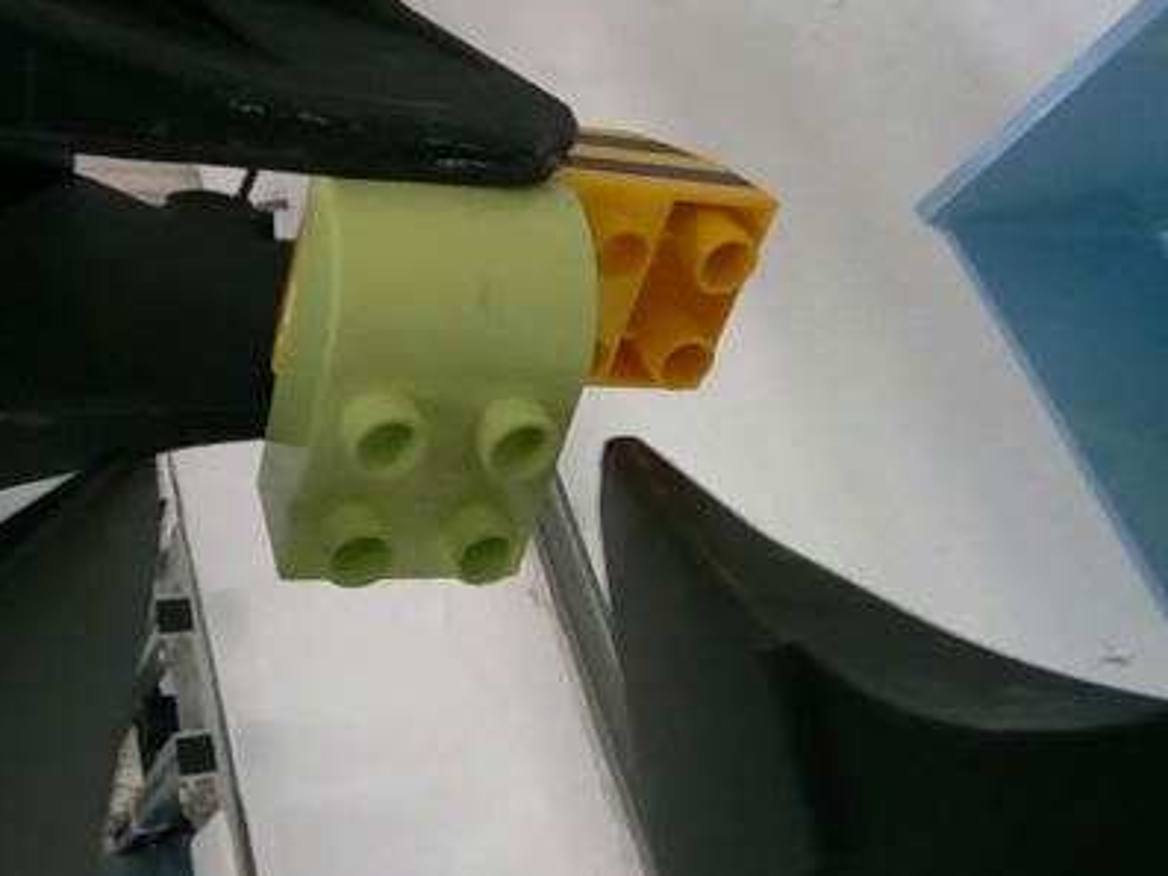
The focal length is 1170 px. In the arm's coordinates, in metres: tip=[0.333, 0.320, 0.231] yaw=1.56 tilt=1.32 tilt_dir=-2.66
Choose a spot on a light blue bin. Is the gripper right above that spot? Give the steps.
Light blue bin: pixel (1116, 224)
Spot straight below the gripper: (380, 464)
Gap right in the picture ≈ -0.011 m (measured in the arm's xy plane; from this camera angle, the point appears right of the landing spot)
Gap up in the picture ≈ 0.052 m
Picture right, in the arm's axes = (cos(yaw), sin(yaw)) = (cos(1.56), sin(1.56)) = (0.011, 1.000)
Picture up, in the arm's axes = (-sin(yaw), cos(yaw)) = (-1.000, 0.011)
Move = gap right · picture right + gap up · picture up = -0.011 · (0.011, 1.000) + 0.052 · (-1.000, 0.011) = (-0.052, -0.010) m
New position = tip + move = (0.333, 0.320) + (-0.052, -0.010) = (0.281, 0.310) m
Distance to move = √((-0.052)² + (-0.010)²) = 0.053 m
Lined up (within 0.02 m)? 0.053 ≥ 0.02, so no
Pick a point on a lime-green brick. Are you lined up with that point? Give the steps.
Lime-green brick: pixel (436, 336)
Spot straight below the gripper: (380, 464)
Gap right in the picture ≈ 0.024 m
Gap up in the picture ≈ 0.013 m
Picture right, in the arm's axes = (cos(yaw), sin(yaw)) = (cos(1.56), sin(1.56)) = (0.011, 1.000)
Picture up, in the arm's axes = (-sin(yaw), cos(yaw)) = (-1.000, 0.011)
Move = gap right · picture right + gap up · picture up = 0.024 · (0.011, 1.000) + 0.013 · (-1.000, 0.011) = (-0.013, 0.024) m
New position = tip + move = (0.333, 0.320) + (-0.013, 0.024) = (0.320, 0.344) m
Distance to move = √((-0.013)² + 0.024²) = 0.027 m
Lined up (within 0.02 m)? 0.027 ≥ 0.02, so no
